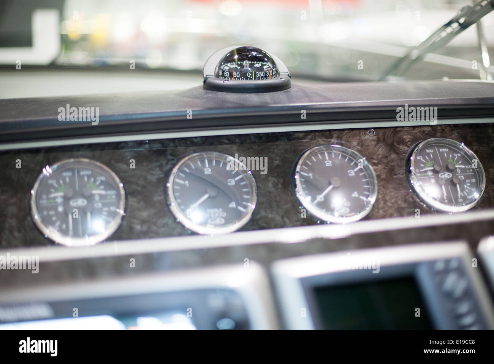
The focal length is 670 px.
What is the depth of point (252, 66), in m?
0.963
